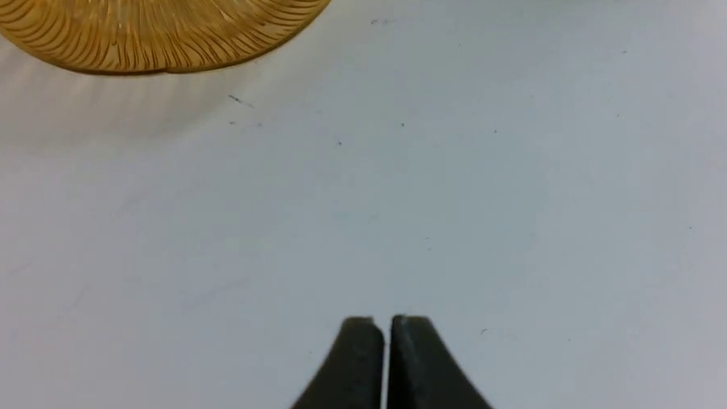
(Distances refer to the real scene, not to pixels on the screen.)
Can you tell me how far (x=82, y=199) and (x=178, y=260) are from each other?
0.06 m

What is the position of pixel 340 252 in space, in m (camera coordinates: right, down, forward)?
(-0.012, 0.026, 0.388)

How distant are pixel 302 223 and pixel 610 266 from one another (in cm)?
16.8

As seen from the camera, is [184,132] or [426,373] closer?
[426,373]

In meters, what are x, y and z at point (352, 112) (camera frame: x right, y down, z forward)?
(-0.006, -0.050, 0.394)

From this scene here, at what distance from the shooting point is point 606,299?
1.291 feet

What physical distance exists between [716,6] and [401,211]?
214 millimetres

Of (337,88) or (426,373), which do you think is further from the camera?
(337,88)

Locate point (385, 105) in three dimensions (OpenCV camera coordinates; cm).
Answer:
(1.2, -5.4, 39.6)

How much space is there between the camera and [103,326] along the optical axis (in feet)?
1.24

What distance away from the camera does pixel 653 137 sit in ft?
1.32

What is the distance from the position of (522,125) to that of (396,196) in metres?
0.08

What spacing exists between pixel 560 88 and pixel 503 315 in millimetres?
129

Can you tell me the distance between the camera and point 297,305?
0.38m

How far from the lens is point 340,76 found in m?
0.40

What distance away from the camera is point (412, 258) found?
39.0cm

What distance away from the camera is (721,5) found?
409 millimetres

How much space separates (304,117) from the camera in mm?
393

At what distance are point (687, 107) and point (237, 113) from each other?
0.25 meters

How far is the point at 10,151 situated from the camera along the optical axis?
38.4 cm

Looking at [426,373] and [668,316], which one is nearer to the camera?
[426,373]
